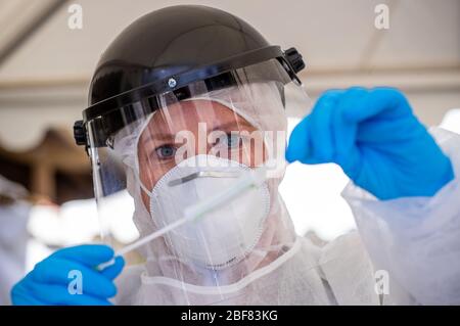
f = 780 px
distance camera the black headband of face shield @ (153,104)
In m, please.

Maybe 0.723 m.

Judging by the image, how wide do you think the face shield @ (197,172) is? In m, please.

Close to 0.219 m.

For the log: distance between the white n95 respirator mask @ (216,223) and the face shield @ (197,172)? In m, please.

About 0.050 m apart.

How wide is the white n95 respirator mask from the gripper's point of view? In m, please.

About 0.104 m across.

